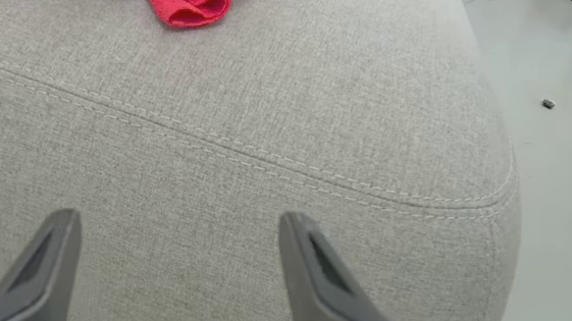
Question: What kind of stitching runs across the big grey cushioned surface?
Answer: a double line of stitches

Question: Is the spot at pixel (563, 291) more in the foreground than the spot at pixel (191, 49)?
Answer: no

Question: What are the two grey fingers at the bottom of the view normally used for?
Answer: gripping and picking things up

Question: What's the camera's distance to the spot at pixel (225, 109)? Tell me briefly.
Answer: Maybe 9.7 inches.

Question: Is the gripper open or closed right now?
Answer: The gripper is open, with its two fingers apart.

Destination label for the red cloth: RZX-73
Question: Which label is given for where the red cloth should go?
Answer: The red cloth should go to RZX-73.

